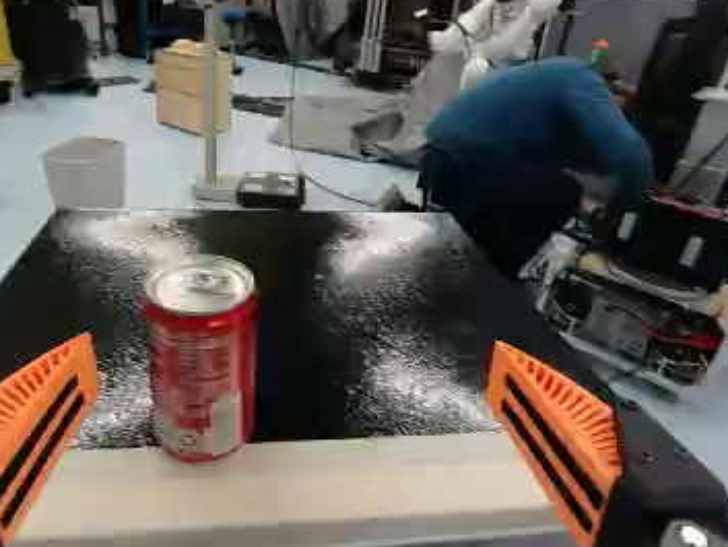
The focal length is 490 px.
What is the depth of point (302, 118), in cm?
414.1
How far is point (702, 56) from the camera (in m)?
1.969
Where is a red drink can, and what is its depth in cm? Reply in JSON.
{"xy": [203, 358], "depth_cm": 26.1}
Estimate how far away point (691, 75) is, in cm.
201.9
